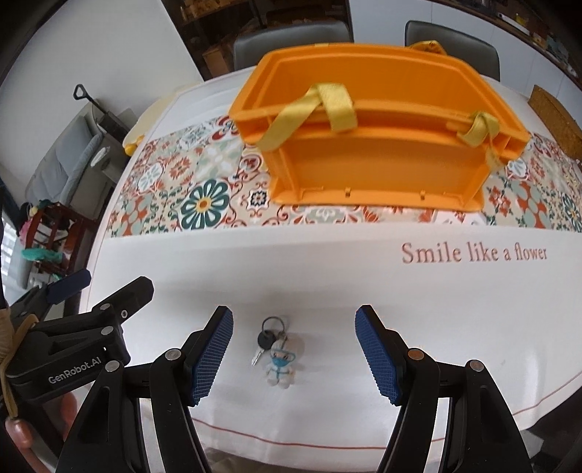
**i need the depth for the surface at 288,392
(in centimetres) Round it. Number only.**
20

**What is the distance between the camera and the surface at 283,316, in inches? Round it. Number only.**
9

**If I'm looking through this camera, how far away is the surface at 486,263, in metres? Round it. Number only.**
0.20

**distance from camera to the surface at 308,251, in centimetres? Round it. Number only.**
26

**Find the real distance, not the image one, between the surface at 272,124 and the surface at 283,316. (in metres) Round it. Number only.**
0.19

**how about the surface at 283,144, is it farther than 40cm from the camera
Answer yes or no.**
No

